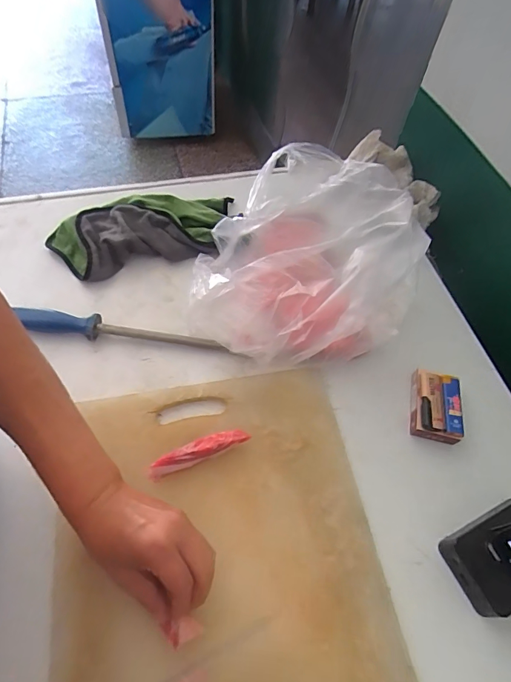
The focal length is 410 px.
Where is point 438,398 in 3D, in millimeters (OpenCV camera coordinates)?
(229, 72, 511)

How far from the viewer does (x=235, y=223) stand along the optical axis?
0.533 metres

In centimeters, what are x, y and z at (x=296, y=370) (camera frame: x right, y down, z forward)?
(5.4, 4.0, 53.8)

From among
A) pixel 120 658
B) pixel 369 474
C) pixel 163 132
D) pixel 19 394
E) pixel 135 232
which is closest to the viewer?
pixel 19 394

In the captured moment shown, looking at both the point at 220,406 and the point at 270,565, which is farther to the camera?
the point at 220,406

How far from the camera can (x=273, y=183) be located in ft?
2.476

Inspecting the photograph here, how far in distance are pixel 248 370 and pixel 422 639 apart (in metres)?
0.343

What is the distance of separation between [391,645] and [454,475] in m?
0.202

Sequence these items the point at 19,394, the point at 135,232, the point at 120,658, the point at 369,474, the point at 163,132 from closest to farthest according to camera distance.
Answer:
the point at 19,394, the point at 120,658, the point at 369,474, the point at 135,232, the point at 163,132

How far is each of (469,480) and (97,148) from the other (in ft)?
7.443

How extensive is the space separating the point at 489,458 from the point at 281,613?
318 mm

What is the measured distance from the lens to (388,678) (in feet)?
1.249

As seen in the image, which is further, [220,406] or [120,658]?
[220,406]

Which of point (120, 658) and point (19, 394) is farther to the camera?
point (120, 658)

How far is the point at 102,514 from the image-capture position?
0.363 meters

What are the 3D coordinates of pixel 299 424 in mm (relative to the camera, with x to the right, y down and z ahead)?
(54, 103, 500)

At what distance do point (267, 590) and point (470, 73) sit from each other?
872mm

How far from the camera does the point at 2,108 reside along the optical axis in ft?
7.241

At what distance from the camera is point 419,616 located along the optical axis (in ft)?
1.390

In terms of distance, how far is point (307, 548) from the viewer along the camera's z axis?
0.435 m

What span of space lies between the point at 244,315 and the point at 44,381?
0.236 m

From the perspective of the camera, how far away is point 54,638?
0.394 metres

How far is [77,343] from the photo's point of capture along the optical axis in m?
0.547
